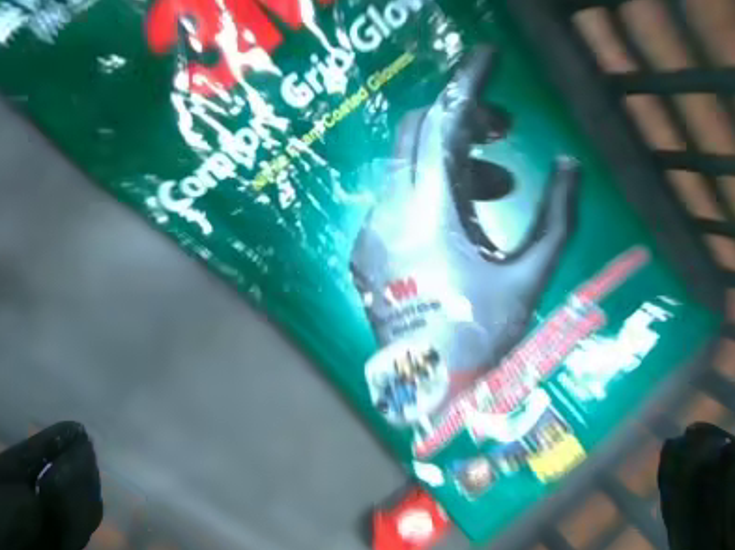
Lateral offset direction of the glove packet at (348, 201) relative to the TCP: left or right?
left
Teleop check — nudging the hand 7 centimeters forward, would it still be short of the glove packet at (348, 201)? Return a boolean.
true
